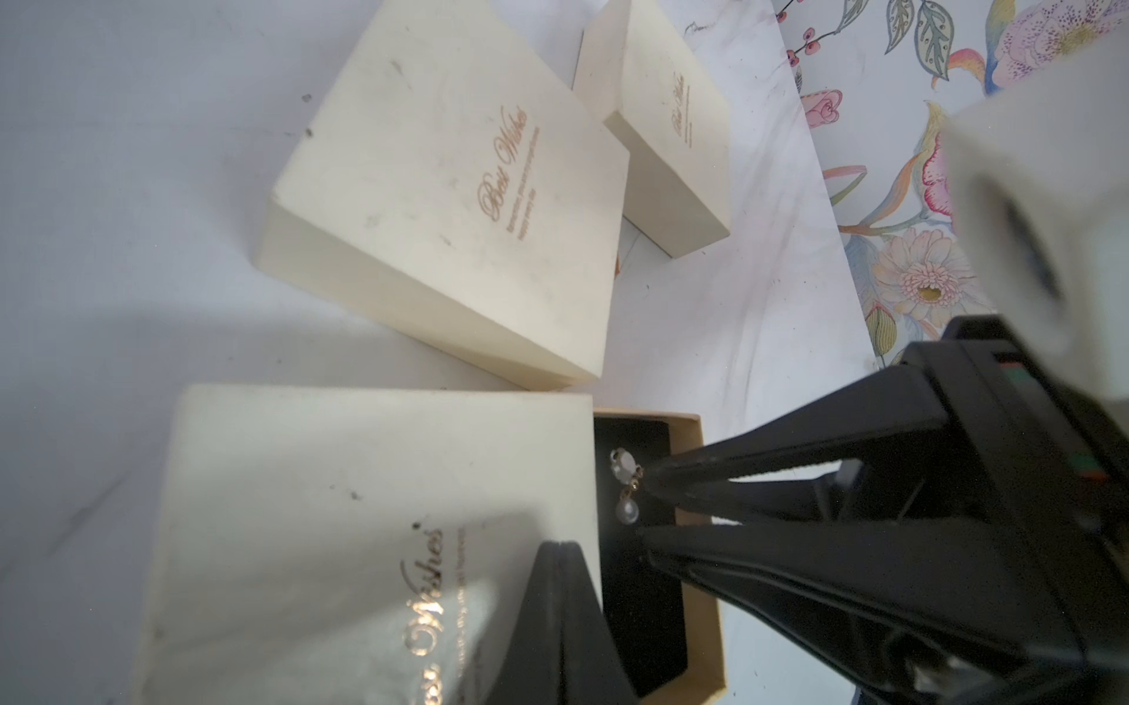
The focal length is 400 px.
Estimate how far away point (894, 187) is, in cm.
53.3
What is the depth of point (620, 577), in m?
0.132
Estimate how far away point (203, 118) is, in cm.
9.8
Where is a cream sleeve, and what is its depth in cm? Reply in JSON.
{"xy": [343, 519], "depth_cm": 6.8}
